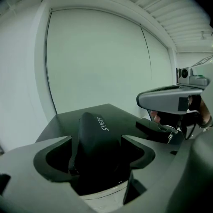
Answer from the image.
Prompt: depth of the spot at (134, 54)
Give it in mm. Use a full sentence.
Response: From the lens, the spot at (134, 54) is about 834 millimetres away.

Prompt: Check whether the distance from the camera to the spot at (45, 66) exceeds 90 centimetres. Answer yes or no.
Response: no

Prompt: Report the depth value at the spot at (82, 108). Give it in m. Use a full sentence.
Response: The distance from the camera to the spot at (82, 108) is 0.755 metres.

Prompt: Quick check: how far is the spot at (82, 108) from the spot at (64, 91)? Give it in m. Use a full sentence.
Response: The actual distance between the spot at (82, 108) and the spot at (64, 91) is close to 0.297 metres.

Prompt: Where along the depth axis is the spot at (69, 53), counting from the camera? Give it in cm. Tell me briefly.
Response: The depth of the spot at (69, 53) is 50.6 centimetres.

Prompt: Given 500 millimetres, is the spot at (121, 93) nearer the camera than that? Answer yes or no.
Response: no

